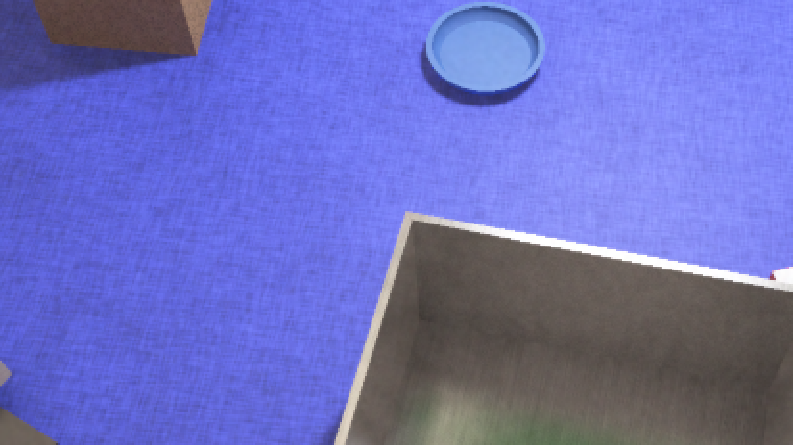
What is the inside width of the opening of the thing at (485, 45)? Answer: About 7 cm
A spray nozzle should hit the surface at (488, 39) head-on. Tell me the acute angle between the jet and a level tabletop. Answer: About 90°
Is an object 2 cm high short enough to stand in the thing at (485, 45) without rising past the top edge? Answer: No
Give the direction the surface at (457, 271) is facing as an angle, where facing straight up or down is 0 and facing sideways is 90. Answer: About 90°
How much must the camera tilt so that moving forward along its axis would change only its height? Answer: About 35°
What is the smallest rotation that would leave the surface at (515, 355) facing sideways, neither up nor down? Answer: About 90°
